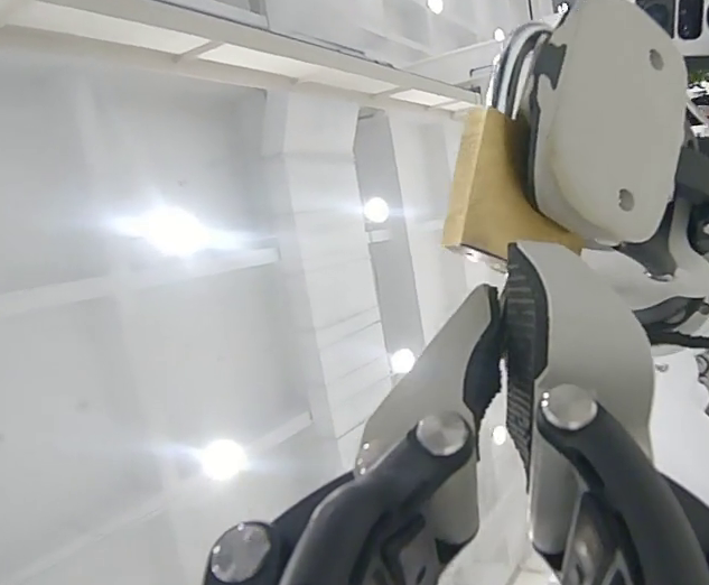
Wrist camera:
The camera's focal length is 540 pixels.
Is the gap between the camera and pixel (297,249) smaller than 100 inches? no
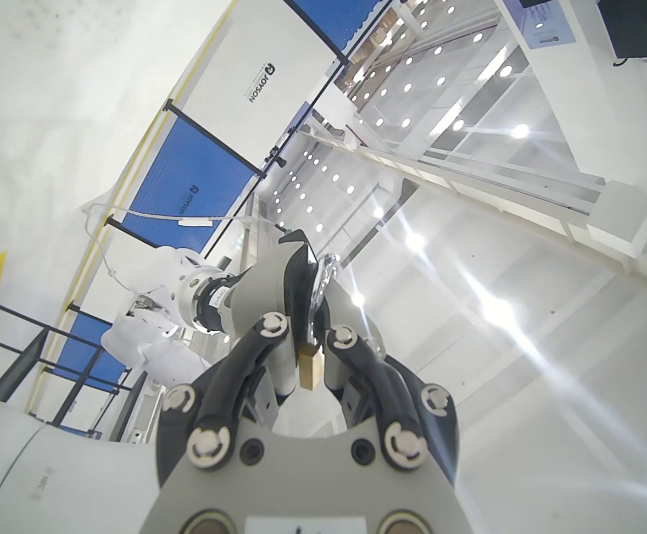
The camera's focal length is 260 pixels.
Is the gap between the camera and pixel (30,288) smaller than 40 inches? no
